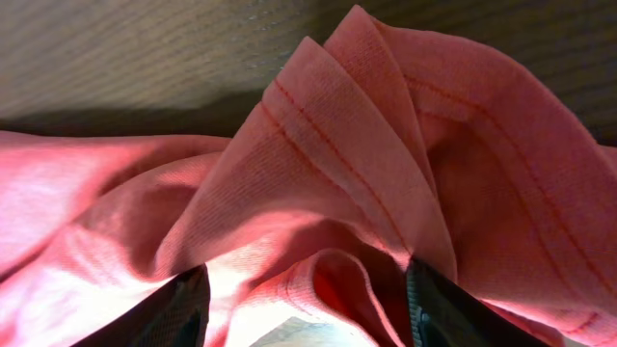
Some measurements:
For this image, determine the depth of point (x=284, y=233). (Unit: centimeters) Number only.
11.3

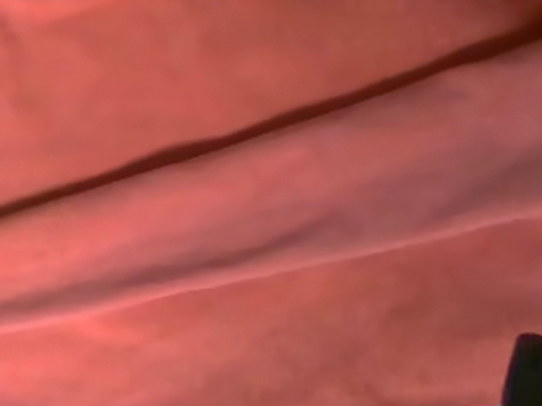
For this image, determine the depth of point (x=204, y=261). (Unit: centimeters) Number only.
22.6

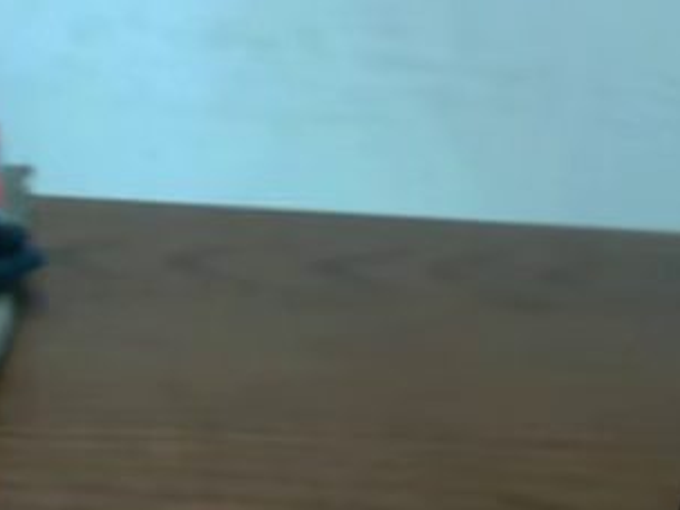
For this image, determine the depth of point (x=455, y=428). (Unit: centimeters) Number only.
41.7

